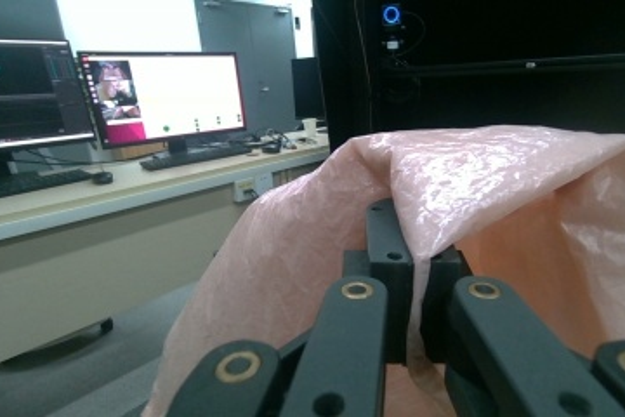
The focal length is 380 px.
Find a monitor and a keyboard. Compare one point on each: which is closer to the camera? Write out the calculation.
Monitor: at (164, 96), depth ≈ 153.0 cm
Keyboard: at (23, 183), depth ≈ 122.1 cm
Depths: 122.1 < 153.0
Closer: keyboard
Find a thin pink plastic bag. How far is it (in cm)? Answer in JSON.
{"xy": [554, 178], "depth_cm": 10.4}
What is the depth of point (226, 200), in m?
1.447
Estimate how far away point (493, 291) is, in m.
0.074
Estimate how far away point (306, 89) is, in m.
2.168
